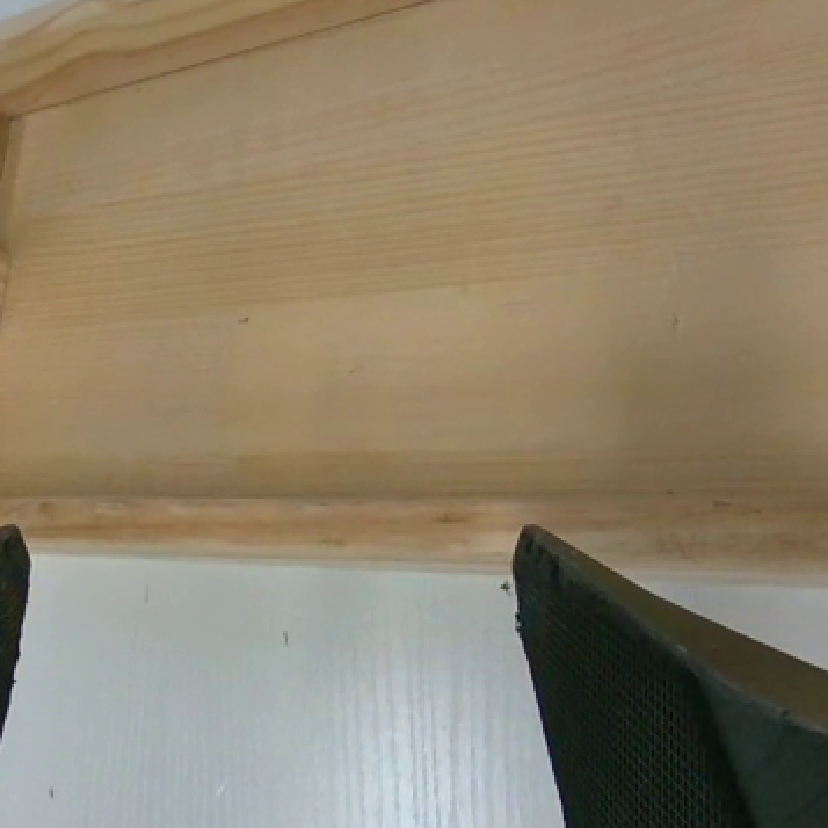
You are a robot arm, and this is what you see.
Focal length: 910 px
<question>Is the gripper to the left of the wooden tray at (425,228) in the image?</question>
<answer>Yes</answer>
